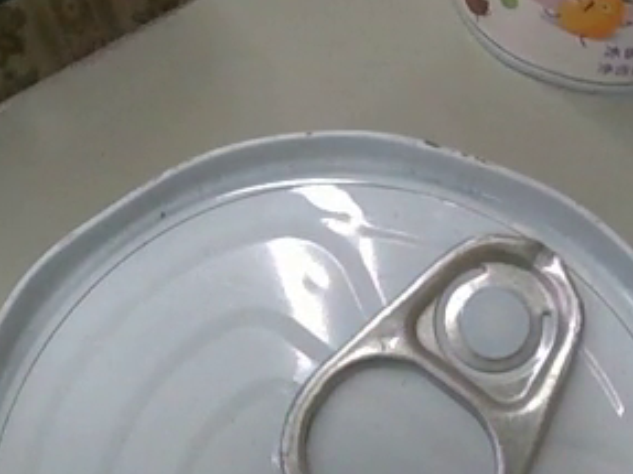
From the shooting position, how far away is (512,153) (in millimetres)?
198

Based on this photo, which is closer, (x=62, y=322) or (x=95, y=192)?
(x=62, y=322)

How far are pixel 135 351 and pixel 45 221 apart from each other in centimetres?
12.2

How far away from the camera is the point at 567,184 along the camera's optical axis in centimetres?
19.3

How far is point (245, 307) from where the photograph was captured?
83mm

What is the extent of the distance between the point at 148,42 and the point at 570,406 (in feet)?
0.56

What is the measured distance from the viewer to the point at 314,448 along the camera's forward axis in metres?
0.08

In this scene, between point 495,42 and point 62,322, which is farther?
point 495,42

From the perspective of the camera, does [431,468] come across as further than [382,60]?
No

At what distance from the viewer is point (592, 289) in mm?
82

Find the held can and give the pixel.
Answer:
(340, 457)

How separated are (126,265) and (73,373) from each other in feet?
0.04

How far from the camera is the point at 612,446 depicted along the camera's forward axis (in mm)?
77

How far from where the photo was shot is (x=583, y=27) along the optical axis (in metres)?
0.19

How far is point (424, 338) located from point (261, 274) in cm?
1.7

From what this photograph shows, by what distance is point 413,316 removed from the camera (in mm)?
81

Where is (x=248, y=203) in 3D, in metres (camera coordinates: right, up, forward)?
(-0.007, 0.003, 0.087)

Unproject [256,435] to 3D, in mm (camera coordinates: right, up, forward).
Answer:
(-5, -18, 80)
